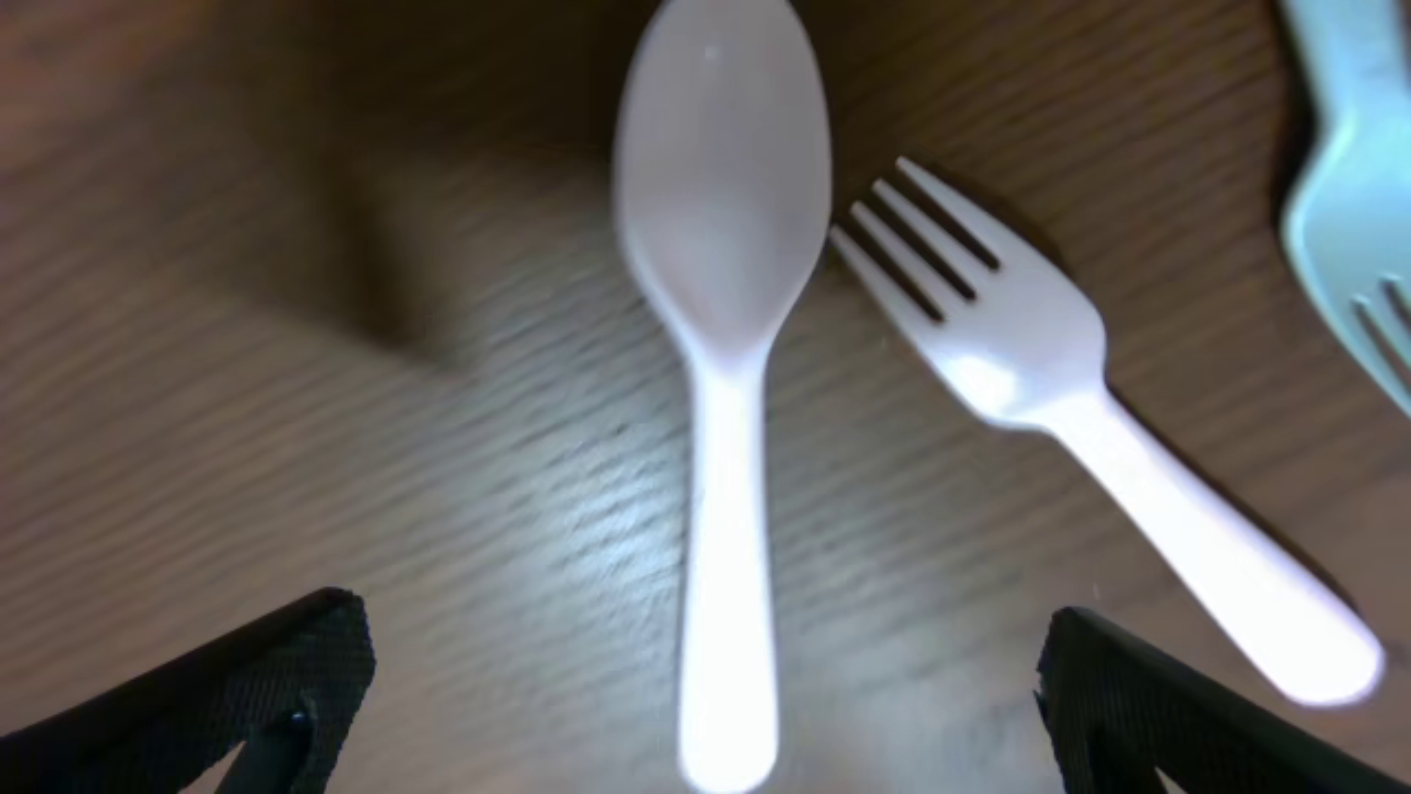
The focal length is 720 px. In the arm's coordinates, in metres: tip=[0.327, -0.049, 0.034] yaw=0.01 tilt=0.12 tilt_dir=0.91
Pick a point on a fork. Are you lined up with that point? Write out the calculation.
Fork: at (1010, 345)
Going straight down, the gripper lands at: (681, 499)
Gap right in the image ≈ 0.053 m
Gap up in the image ≈ 0.034 m
Image right, in the arm's axes = (cos(yaw), sin(yaw)) = (cos(0.01), sin(0.01)) = (1.000, 0.010)
Image up, in the arm's axes = (-sin(yaw), cos(yaw)) = (-0.010, 1.000)
Move = gap right × image right + gap up × image up = 0.053 × (1.000, 0.010) + 0.034 × (-0.010, 1.000) = (0.053, 0.035) m
New position = tip + move = (0.327, -0.049) + (0.053, 0.035) = (0.380, -0.014) m
Distance to move = √(0.053² + 0.035²) = 0.064 m
Lined up (within 0.02 m)? 0.064 ≥ 0.02, so no
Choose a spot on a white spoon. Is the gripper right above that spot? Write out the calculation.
White spoon: at (722, 186)
Going straight down, the gripper lands at: (681, 499)
Gap right in the image ≈ 0.007 m
Gap up in the image ≈ 0.058 m
Image right, in the arm's axes = (cos(yaw), sin(yaw)) = (cos(0.01), sin(0.01)) = (1.000, 0.010)
Image up, in the arm's axes = (-sin(yaw), cos(yaw)) = (-0.010, 1.000)
Move = gap right × image right + gap up × image up = 0.007 × (1.000, 0.010) + 0.058 × (-0.010, 1.000) = (0.006, 0.058) m
New position = tip + move = (0.327, -0.049) + (0.006, 0.058) = (0.333, 0.009) m
Distance to move = √(0.006² + 0.058²) = 0.058 m
Lined up (within 0.02 m)? 0.058 ≥ 0.02, so no
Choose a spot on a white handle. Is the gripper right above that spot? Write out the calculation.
White handle: at (1290, 625)
Going straight down, the gripper lands at: (681, 499)
Gap right in the image ≈ 0.131 m
Gap up in the image ≈ -0.031 m
Image right, in the arm's axes = (cos(yaw), sin(yaw)) = (cos(0.01), sin(0.01)) = (1.000, 0.010)
Image up, in the arm's axes = (-sin(yaw), cos(yaw)) = (-0.010, 1.000)
Move = gap right × image right + gap up × image up = 0.131 × (1.000, 0.010) + (-0.031) × (-0.010, 1.000) = (0.131, -0.030) m
New position = tip + move = (0.327, -0.049) + (0.131, -0.030) = (0.458, -0.079) m
Distance to move = √(0.131² + (-0.030)²) = 0.134 m
Lined up (within 0.02 m)? 0.134 ≥ 0.02, so no
